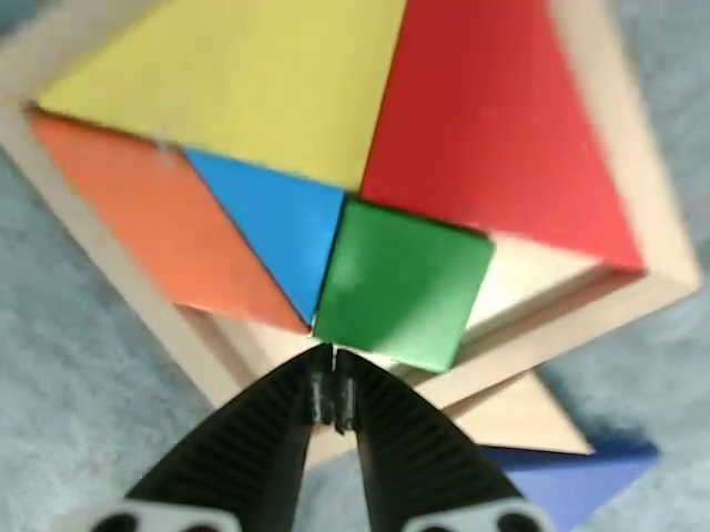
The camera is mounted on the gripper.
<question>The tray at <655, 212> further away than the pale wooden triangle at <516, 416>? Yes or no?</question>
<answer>No.</answer>
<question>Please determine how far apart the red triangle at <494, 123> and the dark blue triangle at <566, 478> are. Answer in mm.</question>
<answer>~102 mm</answer>
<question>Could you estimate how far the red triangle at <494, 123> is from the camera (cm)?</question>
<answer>Depth: 10.2 cm.</answer>
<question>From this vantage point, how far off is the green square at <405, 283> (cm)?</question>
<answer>Approximately 11.4 cm.</answer>
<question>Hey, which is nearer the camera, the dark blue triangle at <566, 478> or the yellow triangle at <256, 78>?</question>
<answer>The yellow triangle, it seems.</answer>
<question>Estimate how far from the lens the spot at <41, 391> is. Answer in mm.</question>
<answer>Somewhere near 141 mm.</answer>
